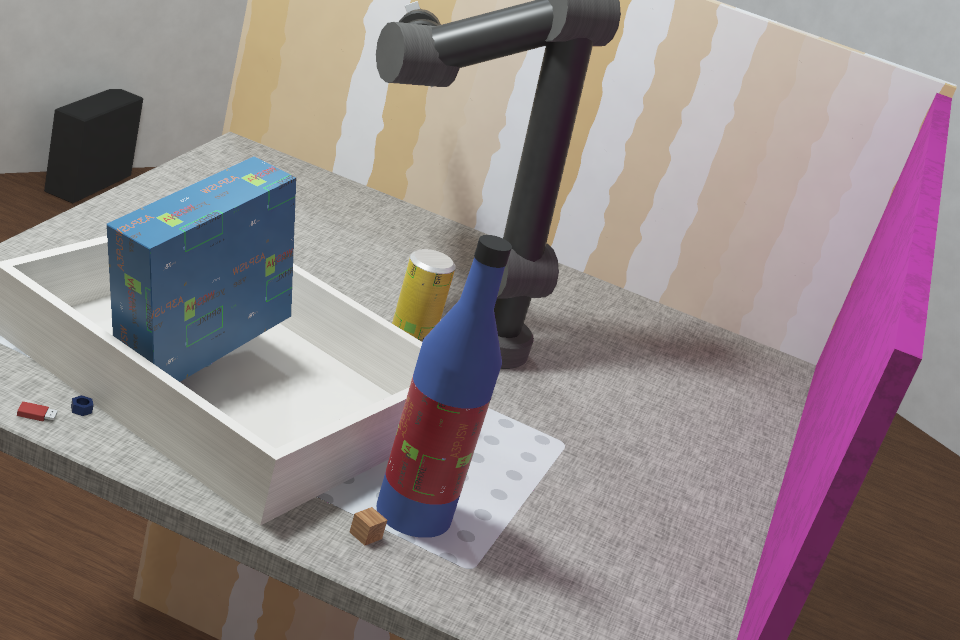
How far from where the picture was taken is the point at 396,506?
129.6 cm

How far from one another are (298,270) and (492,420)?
280 mm

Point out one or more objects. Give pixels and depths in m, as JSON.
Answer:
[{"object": "box", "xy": [204, 267], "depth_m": 1.340}, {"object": "plug", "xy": [36, 411], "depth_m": 1.307}]

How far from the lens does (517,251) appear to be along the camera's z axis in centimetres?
158.8

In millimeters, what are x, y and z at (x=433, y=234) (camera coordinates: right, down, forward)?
(-66, -121, 1931)

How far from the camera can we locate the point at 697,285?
1.90m

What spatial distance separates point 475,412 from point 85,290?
51.4 centimetres

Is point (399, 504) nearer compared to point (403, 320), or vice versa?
point (399, 504)

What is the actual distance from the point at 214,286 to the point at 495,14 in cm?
43.5

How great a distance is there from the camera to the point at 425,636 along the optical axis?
120.7cm

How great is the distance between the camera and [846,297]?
183.1 cm

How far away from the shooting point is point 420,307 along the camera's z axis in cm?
153.8

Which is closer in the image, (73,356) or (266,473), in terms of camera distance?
(266,473)

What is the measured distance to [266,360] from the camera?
1507 millimetres

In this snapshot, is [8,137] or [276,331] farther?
[8,137]

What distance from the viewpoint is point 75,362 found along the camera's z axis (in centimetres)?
135.5

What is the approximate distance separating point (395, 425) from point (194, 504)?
0.742 ft

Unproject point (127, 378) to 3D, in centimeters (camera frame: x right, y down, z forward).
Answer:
(-34.0, 5.6, 131.4)
